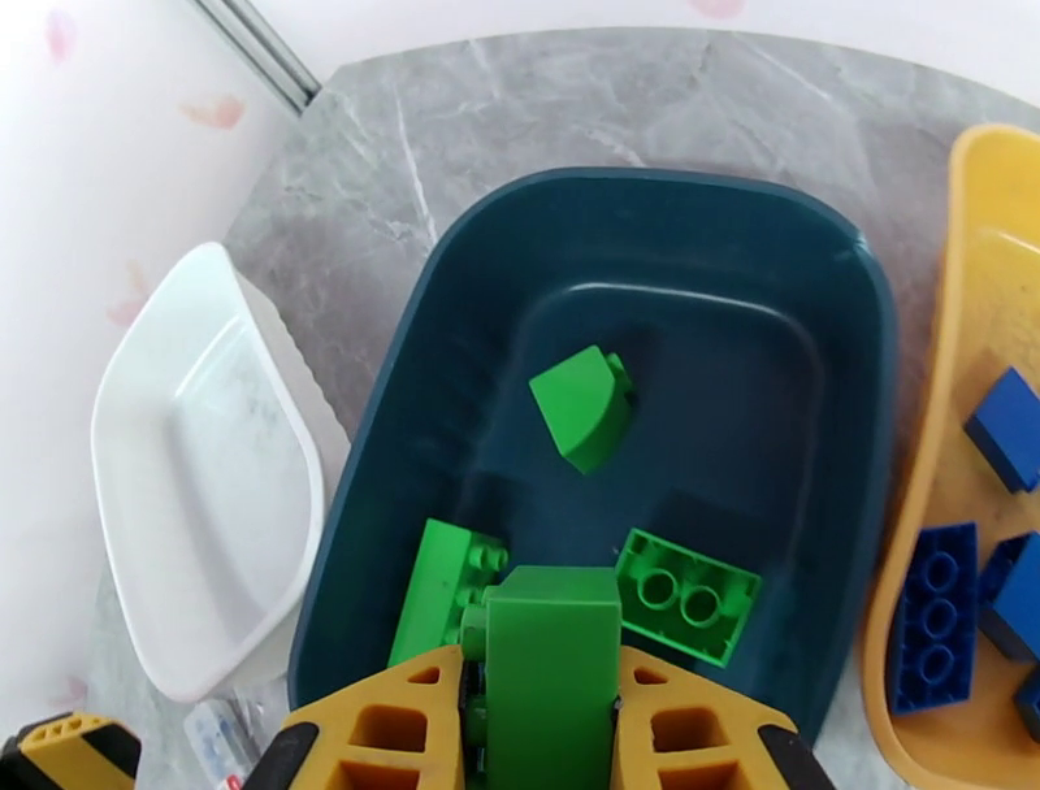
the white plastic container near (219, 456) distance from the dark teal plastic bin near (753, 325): 0.30 m
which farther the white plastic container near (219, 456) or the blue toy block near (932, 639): The white plastic container
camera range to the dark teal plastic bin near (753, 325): 0.21 m
